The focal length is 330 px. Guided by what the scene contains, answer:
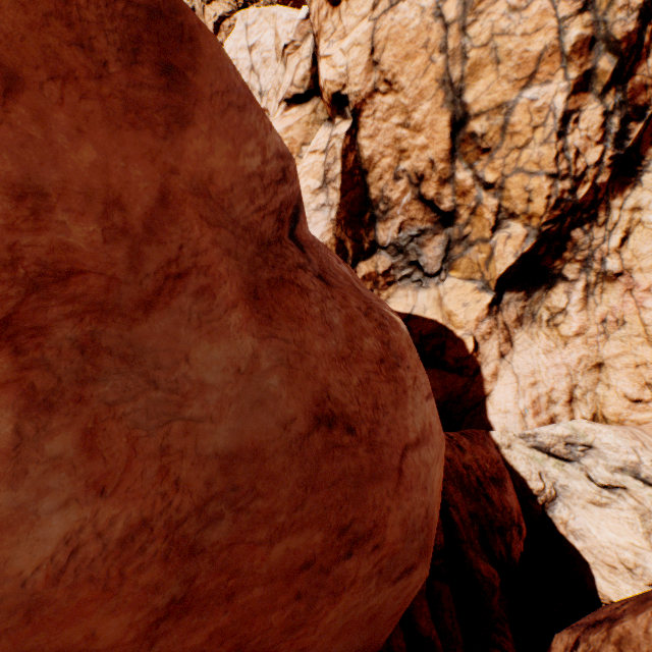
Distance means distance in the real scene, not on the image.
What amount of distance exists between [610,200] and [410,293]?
10.0 metres

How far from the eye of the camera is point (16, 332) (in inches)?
50.9

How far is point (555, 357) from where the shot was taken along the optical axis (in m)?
16.1

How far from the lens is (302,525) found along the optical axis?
238 cm

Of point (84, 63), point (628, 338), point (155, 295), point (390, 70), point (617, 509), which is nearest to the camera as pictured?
point (84, 63)

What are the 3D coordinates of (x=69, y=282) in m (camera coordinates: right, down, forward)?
(-1.18, -0.20, 1.50)

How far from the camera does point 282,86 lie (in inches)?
917

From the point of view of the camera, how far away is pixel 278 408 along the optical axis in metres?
2.41

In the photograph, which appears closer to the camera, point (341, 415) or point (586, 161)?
point (341, 415)

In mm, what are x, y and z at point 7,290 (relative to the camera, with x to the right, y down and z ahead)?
(-1237, -137, 1267)

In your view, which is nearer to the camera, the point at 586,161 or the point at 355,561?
the point at 355,561

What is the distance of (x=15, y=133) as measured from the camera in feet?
4.09

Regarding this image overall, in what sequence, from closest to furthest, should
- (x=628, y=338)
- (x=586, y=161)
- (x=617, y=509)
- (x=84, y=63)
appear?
(x=84, y=63), (x=617, y=509), (x=586, y=161), (x=628, y=338)

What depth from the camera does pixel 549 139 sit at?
13789mm

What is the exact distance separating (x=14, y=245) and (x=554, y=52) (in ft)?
62.5

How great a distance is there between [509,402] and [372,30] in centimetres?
1951

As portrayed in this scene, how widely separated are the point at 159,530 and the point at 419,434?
9.65 ft

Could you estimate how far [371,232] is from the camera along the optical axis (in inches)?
780

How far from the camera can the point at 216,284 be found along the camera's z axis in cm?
215

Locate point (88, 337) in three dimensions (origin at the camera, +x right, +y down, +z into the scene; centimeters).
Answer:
(-116, 6, 159)

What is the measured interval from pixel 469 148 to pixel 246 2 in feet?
123

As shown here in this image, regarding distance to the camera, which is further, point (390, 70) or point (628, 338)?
point (390, 70)

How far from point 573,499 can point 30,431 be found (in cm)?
1753
